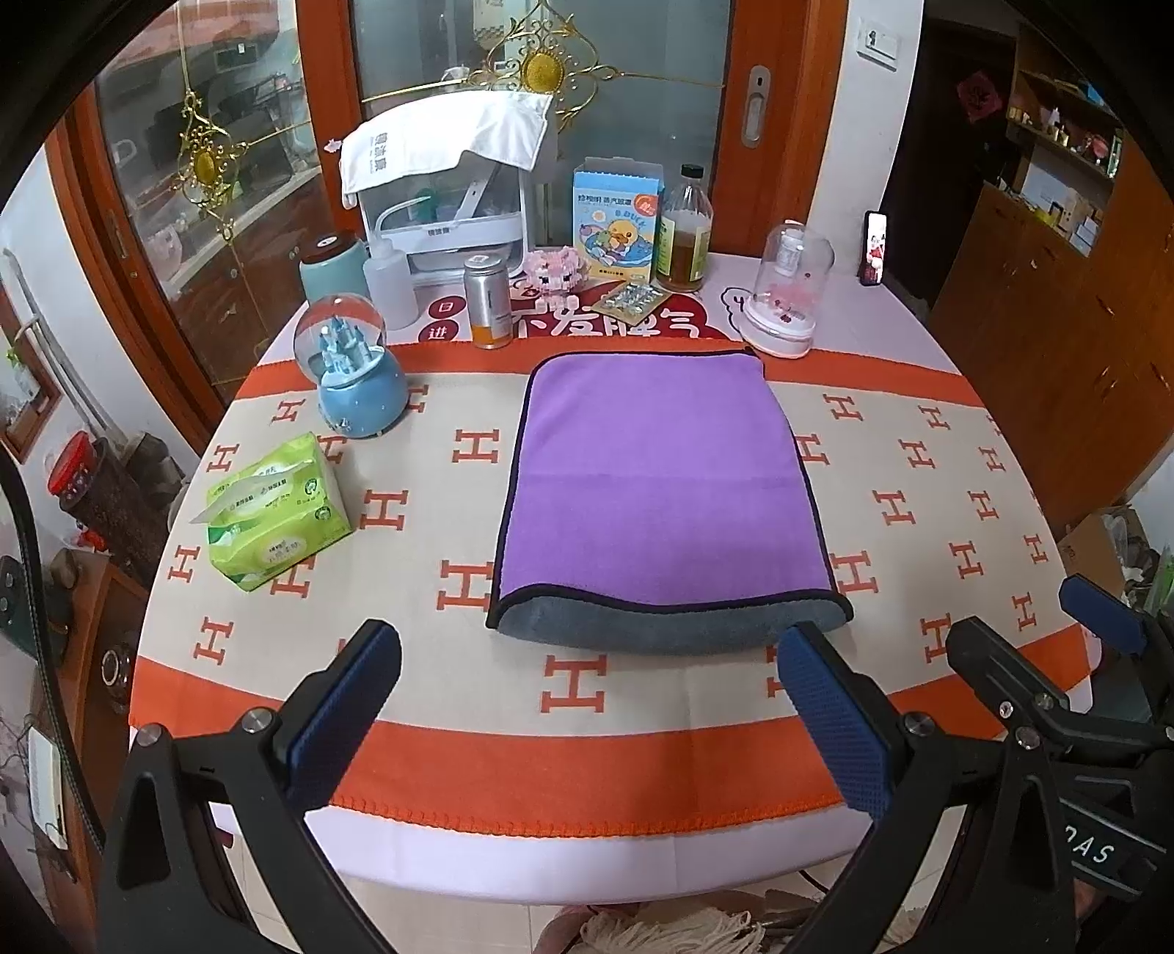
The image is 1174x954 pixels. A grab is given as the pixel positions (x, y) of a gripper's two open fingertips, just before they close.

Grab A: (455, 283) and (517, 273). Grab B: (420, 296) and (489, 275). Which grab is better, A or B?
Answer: A

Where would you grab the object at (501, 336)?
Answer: [[456, 289], [517, 280]]

